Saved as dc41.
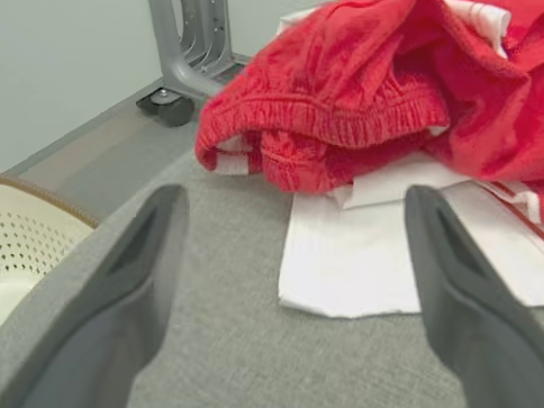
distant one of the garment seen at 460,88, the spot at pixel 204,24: spot at pixel 204,24
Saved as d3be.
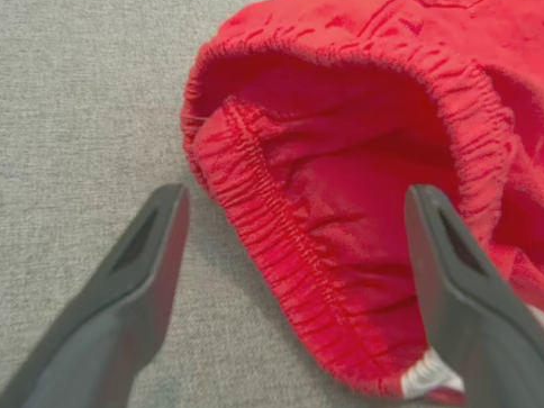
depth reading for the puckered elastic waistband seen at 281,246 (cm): 15
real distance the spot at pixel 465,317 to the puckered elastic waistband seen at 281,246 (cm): 8
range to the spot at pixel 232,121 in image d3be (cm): 15
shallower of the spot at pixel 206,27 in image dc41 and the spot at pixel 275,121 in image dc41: spot at pixel 275,121 in image dc41
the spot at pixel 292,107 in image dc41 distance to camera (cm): 23
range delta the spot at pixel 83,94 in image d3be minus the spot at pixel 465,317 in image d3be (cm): 13
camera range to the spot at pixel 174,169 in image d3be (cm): 19
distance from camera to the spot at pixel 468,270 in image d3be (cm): 8
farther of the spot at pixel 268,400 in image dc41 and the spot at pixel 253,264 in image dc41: spot at pixel 253,264 in image dc41
